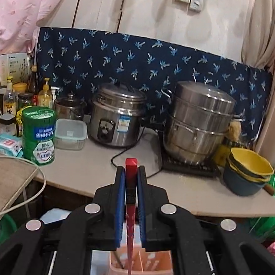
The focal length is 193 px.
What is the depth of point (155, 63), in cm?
100.4
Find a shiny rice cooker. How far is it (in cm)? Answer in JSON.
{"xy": [116, 118], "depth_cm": 81.2}
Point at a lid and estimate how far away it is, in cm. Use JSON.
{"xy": [71, 134], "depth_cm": 78.1}
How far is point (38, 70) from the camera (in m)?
1.067
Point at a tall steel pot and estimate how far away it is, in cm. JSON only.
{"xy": [200, 127], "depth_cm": 71.9}
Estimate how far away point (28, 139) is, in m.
0.586
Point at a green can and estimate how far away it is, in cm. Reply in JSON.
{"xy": [39, 132], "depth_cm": 58.1}
